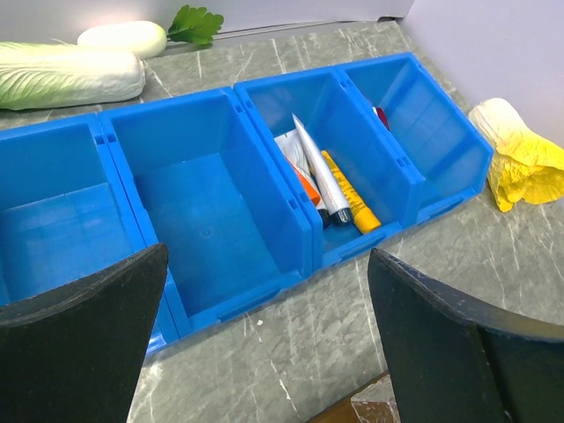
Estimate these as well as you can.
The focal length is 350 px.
point <353, 138> to point <485, 33> straight line (cm): 43.4
point <135, 402> to point <523, 222> straight line (cm): 63.0
point <435, 275> to point <168, 226> straight line (cm): 37.3
viewer distance to point <398, 356> (cm): 10.9
point <485, 33> distance to camera (cm): 66.7
depth to point <435, 275> (cm): 49.0
point <353, 138> camera depth (cm): 47.4
